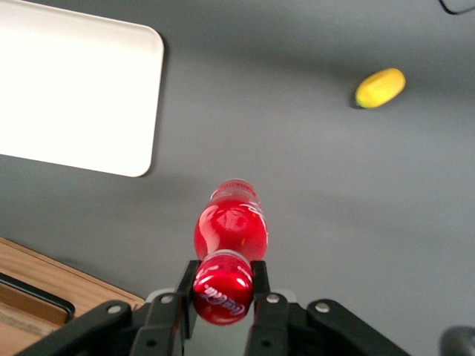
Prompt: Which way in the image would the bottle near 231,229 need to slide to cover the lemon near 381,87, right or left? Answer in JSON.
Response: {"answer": "right"}

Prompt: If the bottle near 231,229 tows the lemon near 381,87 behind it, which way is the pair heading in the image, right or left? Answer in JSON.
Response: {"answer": "left"}

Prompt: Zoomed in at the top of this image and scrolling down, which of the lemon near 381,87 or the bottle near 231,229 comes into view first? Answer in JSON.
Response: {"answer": "the lemon"}

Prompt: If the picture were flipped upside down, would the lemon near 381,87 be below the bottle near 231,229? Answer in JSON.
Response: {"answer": "yes"}

